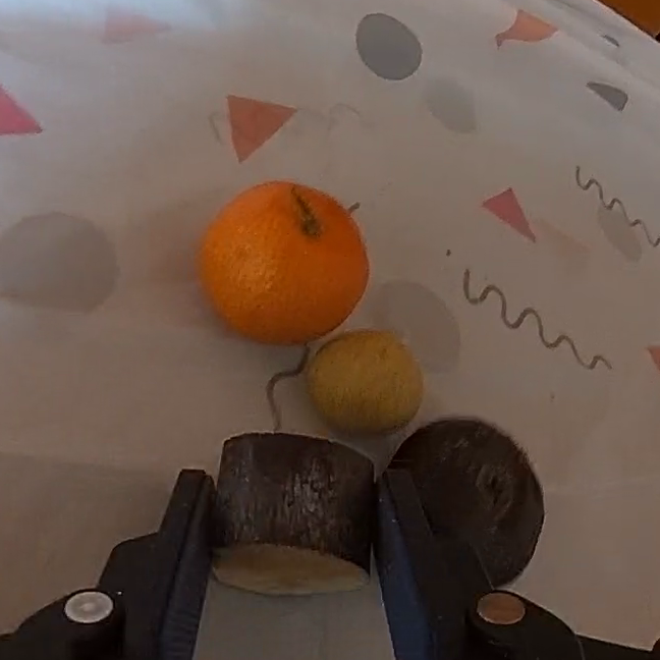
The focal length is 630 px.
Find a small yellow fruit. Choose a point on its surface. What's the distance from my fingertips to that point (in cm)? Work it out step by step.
Where the fingertips would meet: at (289, 485), depth ≈ 13.1 cm
Small yellow fruit: at (362, 379), depth ≈ 14.1 cm
Ahead = object depth - fingertip depth = 14.1 - 13.1 = 1.0 cm
Right of the fingertips ≈ 1.6 cm
Down from the fingertips ≈ -2.2 cm
Distance = √(ahead² + right² + down²) = √(1.0² + 1.6² + (-2.2)²) = 2.9 cm
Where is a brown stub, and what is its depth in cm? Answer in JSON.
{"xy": [289, 510], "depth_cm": 9.9}
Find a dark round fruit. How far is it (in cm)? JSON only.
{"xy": [485, 504], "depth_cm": 13.2}
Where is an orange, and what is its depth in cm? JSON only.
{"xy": [283, 262], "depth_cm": 13.4}
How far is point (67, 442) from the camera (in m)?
0.12
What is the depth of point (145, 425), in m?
0.13
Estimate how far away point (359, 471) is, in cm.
10.9
